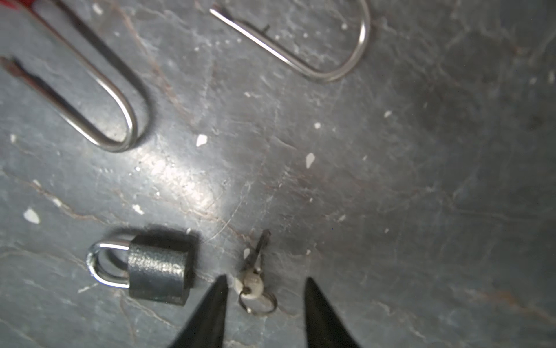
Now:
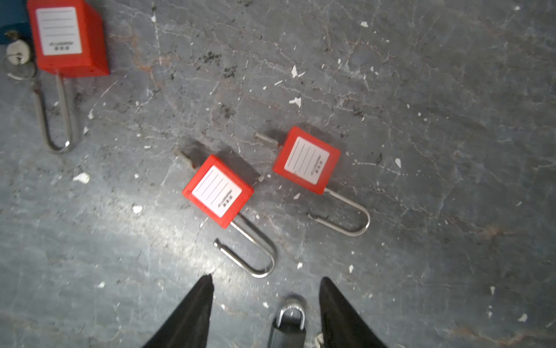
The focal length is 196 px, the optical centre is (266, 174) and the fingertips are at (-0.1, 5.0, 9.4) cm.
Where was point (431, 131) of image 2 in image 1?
out of view
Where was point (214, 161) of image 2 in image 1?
out of view
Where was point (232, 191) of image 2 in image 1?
out of view
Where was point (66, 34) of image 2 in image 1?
out of view
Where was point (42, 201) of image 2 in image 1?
out of view
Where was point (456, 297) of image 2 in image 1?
[510, 241]
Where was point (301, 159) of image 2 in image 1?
out of view
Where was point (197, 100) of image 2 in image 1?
out of view
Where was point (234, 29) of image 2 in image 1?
out of view
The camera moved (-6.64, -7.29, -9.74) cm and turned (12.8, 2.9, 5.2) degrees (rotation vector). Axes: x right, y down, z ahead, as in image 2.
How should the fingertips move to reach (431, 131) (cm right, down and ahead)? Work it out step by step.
In image 1: out of view, so can't triangulate
Depth by eye ≈ 18.7 cm
Right of the camera ≈ 15.9 cm
Down from the camera ≈ -3.8 cm
From the fingertips = (right, down, depth) − fingertips = (15.9, -3.8, 18.7) − (-0.1, 5.0, 9.4) = (16.0, -8.8, 9.3) cm
Would closing now pinch that exact spot? no
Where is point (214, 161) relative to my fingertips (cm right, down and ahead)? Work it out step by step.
In image 1: out of view, so can't triangulate
Depth by eye ≈ 15.5 cm
Right of the camera = (x − centre x) × depth ÷ focal length = (214 − 266) × 15.5 ÷ 196 = -4.1 cm
Down from the camera = (y − centre y) × depth ÷ focal length = (161 − 174) × 15.5 ÷ 196 = -1.0 cm
From the fingertips = (right, down, depth) − fingertips = (-4.1, -1.0, 15.5) − (-0.1, 5.0, 9.4) = (-4.0, -6.0, 6.1) cm
Would closing now pinch that exact spot? no
